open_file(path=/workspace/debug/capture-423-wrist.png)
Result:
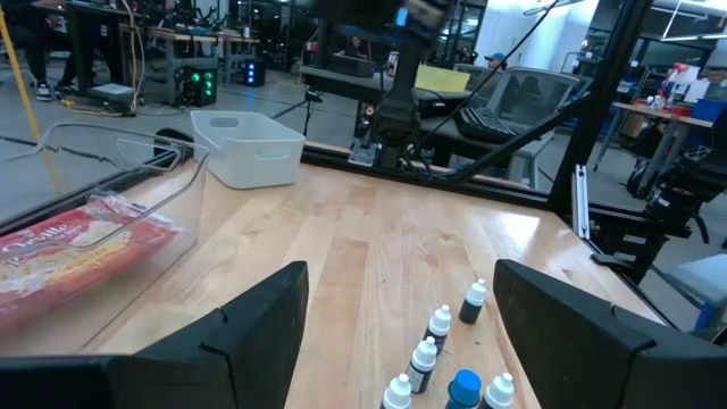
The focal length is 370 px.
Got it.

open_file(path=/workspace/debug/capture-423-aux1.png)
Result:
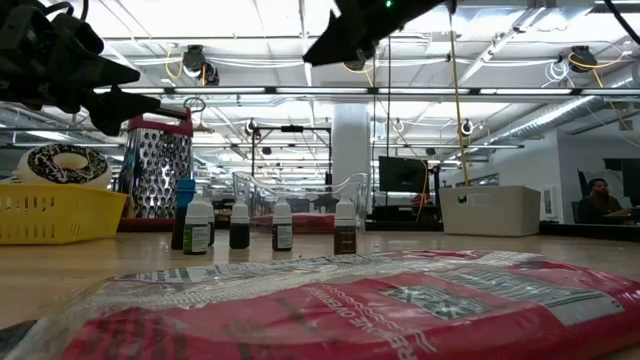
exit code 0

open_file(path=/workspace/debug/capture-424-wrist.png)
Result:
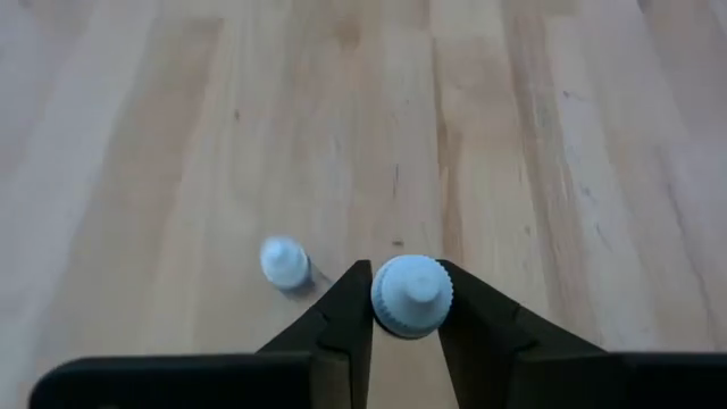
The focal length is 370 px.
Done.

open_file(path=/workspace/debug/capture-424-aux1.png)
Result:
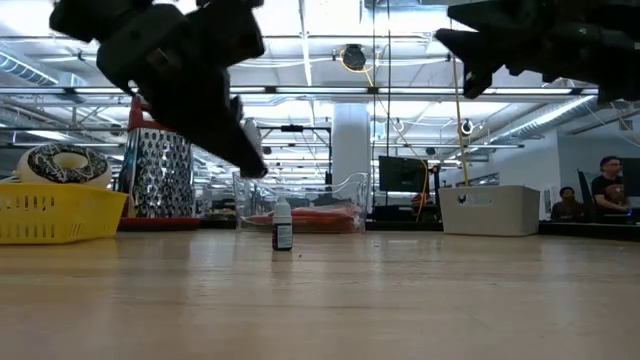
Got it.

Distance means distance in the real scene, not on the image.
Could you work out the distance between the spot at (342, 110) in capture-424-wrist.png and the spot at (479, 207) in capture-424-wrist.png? approx 3.7 inches
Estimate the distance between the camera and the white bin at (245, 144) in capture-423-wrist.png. About 21.8 inches.
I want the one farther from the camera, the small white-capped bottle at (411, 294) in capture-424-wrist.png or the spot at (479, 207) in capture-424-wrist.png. The spot at (479, 207) in capture-424-wrist.png, I'd say.
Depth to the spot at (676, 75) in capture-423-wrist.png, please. 141.3 inches from the camera.
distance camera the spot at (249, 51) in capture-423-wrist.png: About 214.1 inches from the camera.
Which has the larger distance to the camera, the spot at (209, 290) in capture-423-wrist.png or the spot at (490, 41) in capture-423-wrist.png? That would be the spot at (490, 41) in capture-423-wrist.png.
